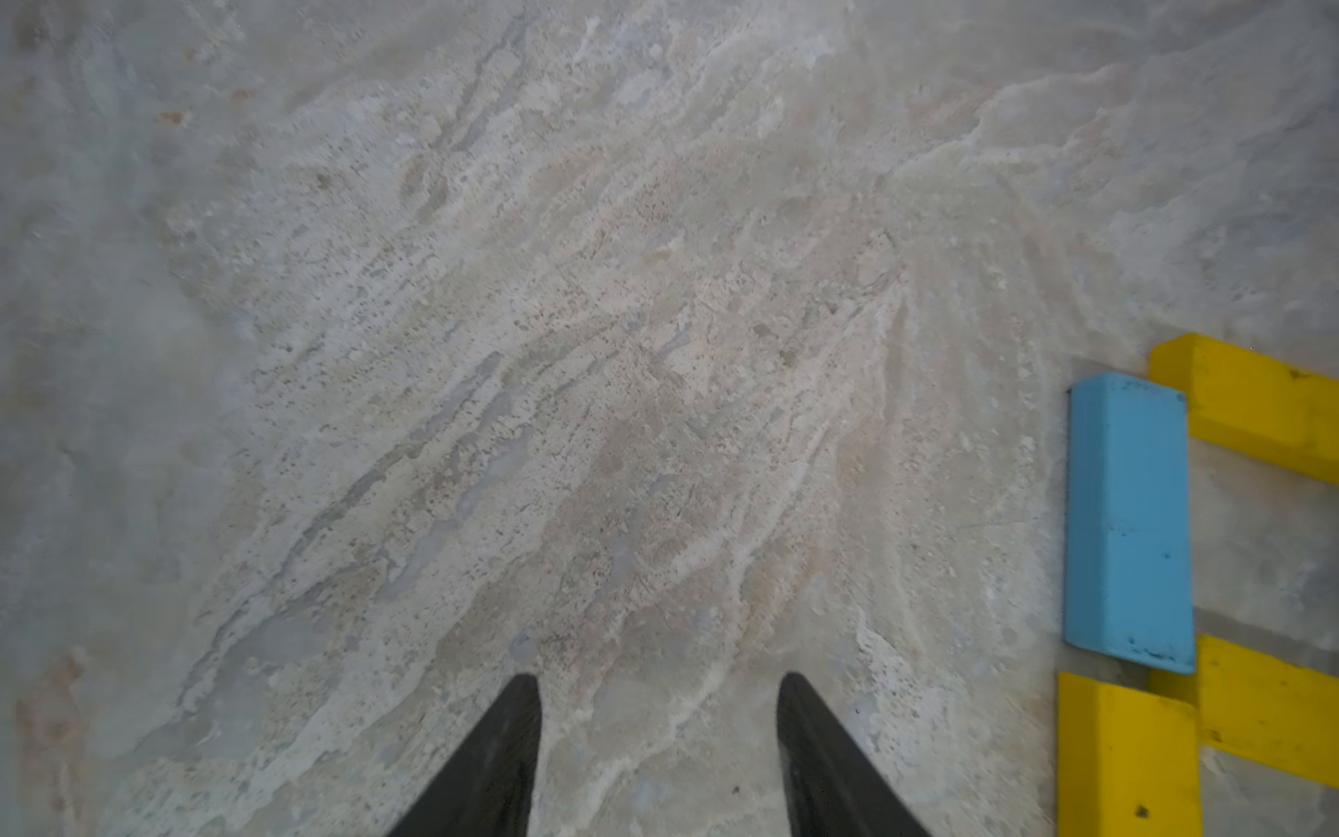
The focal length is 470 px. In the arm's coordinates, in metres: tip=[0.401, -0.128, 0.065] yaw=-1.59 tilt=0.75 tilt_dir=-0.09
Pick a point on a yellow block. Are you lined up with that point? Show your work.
Yellow block: pixel (1127, 777)
Going straight down, the gripper lands at: (650, 648)
Offset right in the picture ≈ 0.136 m
Offset up in the picture ≈ -0.031 m
Picture right, in the arm's axes = (cos(yaw), sin(yaw)) = (cos(-1.59), sin(-1.59)) = (-0.019, -1.000)
Picture up, in the arm's axes = (-sin(yaw), cos(yaw)) = (1.000, -0.019)
Move = offset right × picture right + offset up × picture up = 0.136 × (-0.019, -1.000) + (-0.031) × (1.000, -0.019) = (-0.034, -0.135) m
Target = tip + move = (0.401, -0.128) + (-0.034, -0.135) = (0.367, -0.263) m
Distance to move = √((-0.034)² + (-0.135)²) = 0.139 m
Lined up (within 0.02 m)? 0.139 ≥ 0.02, so no
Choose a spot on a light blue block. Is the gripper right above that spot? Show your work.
Light blue block: pixel (1127, 527)
Going straight down, the gripper lands at: (650, 648)
Offset right in the picture ≈ 0.152 m
Offset up in the picture ≈ 0.034 m
Picture right, in the arm's axes = (cos(yaw), sin(yaw)) = (cos(-1.59), sin(-1.59)) = (-0.019, -1.000)
Picture up, in the arm's axes = (-sin(yaw), cos(yaw)) = (1.000, -0.019)
Move = offset right × picture right + offset up × picture up = 0.152 × (-0.019, -1.000) + 0.034 × (1.000, -0.019) = (0.031, -0.153) m
Target = tip + move = (0.401, -0.128) + (0.031, -0.153) = (0.432, -0.281) m
Distance to move = √(0.031² + (-0.153)²) = 0.156 m
Lined up (within 0.02 m)? 0.156 ≥ 0.02, so no
